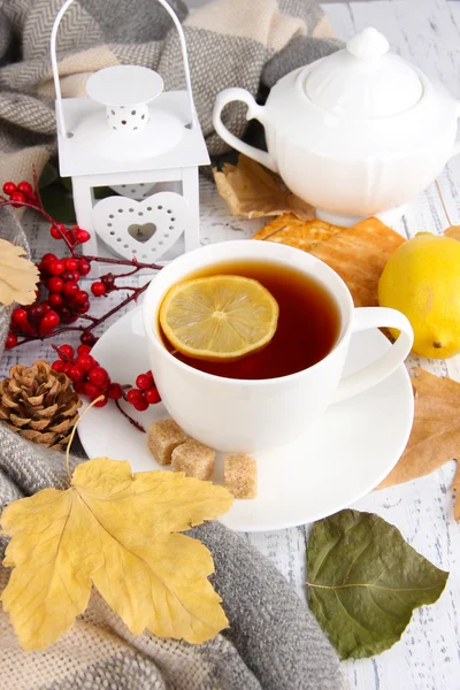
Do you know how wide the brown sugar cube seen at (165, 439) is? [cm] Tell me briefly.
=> Close to 1.7 cm.
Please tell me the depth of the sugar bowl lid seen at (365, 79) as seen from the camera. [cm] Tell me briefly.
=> Somewhere near 69.8 cm.
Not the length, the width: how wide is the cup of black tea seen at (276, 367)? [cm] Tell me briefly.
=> Close to 9.4 cm.
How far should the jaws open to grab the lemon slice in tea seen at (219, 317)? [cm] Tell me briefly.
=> Somewhere near 5.5 cm.
